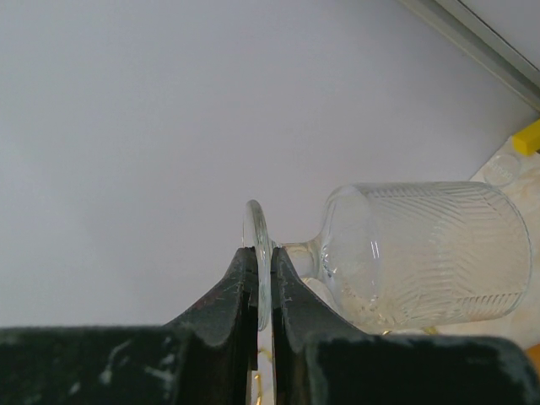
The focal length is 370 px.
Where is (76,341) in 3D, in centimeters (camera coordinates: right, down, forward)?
(-1.8, 1.3, 3.3)

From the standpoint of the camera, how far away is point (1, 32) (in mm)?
353

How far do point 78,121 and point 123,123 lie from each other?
49mm

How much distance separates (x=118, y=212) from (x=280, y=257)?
426mm

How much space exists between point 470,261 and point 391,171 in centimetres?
41.0

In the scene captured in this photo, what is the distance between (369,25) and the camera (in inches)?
16.03

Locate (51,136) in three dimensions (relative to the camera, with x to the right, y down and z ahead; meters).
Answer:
(-0.251, -0.076, 0.421)

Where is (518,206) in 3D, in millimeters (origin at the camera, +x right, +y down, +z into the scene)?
(341, 5, 491)

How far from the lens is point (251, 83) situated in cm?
42.5

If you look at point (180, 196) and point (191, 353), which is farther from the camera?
point (180, 196)

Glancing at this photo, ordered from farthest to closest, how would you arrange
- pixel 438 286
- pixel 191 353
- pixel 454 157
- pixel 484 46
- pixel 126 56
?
1. pixel 454 157
2. pixel 484 46
3. pixel 126 56
4. pixel 438 286
5. pixel 191 353

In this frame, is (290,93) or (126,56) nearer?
(126,56)

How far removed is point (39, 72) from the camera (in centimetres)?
37.9

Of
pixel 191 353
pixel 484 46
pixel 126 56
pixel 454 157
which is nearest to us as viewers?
pixel 191 353

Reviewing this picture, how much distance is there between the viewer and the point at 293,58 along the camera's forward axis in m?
0.41

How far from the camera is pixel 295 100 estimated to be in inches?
17.58

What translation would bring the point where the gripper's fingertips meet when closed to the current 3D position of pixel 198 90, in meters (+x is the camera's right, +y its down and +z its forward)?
(-0.079, -0.150, 0.270)

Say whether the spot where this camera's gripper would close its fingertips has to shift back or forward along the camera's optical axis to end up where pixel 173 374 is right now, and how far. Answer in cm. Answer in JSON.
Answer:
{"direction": "back", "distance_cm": 11.7}

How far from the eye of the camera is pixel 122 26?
1.204 ft

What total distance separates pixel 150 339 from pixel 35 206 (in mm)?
526

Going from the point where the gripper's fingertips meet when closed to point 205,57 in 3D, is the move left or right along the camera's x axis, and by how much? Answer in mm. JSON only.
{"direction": "left", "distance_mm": 68}

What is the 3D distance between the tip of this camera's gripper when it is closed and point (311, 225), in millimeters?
431

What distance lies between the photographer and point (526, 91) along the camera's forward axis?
0.46 metres

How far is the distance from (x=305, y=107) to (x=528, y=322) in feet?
1.25

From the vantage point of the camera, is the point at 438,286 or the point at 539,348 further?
the point at 539,348

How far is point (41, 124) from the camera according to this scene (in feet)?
1.35

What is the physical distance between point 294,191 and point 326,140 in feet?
0.29
